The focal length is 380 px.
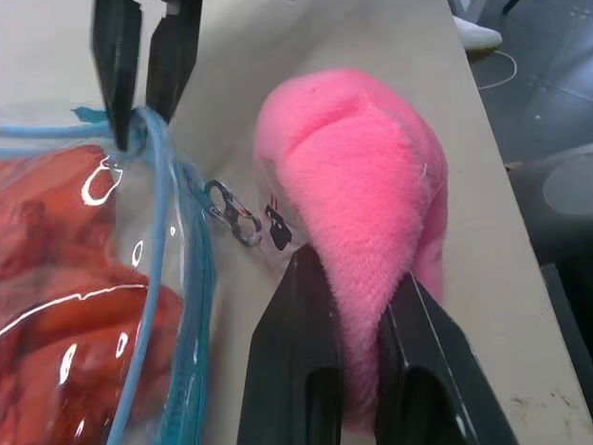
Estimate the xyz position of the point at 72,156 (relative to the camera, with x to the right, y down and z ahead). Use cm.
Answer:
(-10.3, -3.0, 17.0)

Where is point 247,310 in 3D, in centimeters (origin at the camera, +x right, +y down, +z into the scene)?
(-2.1, 3.8, 16.0)

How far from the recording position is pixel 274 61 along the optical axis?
24.9 centimetres

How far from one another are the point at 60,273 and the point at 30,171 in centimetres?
5.8

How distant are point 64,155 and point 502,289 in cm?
20.8

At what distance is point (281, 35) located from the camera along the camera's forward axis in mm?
263

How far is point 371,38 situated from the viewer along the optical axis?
258 millimetres

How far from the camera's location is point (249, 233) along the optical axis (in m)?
0.17

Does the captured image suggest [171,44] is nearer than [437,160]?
No

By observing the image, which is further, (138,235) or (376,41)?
(376,41)

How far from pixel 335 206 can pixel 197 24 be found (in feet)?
0.45

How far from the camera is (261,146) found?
4.01 inches

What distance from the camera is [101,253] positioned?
0.502 feet

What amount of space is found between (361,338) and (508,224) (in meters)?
0.15

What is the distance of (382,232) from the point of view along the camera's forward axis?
0.07 metres

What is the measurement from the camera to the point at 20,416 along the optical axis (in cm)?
11.5

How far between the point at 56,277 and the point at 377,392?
0.13 meters

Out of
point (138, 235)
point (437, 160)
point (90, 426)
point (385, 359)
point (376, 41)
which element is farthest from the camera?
point (376, 41)

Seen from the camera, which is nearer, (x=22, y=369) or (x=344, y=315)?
(x=344, y=315)

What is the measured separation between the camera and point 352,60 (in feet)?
0.81

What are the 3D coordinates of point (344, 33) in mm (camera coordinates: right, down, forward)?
(34, -133, 261)

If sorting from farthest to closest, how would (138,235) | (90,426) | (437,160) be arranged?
(138,235) → (90,426) → (437,160)

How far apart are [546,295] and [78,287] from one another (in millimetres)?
192
